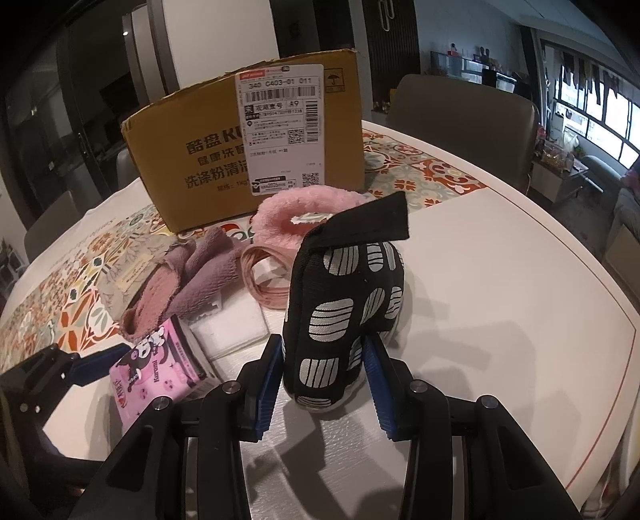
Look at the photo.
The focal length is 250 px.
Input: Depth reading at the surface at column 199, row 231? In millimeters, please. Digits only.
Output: 250
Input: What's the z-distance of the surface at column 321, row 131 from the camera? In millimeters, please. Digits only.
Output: 195
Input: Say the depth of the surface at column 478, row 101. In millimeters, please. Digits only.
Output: 297
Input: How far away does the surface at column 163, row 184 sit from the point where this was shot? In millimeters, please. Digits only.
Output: 202
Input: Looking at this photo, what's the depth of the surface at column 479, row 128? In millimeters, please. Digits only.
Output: 313
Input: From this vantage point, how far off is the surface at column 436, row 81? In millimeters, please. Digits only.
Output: 361
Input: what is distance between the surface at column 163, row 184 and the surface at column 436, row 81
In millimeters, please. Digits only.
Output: 537
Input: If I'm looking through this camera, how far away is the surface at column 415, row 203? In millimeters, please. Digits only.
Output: 233
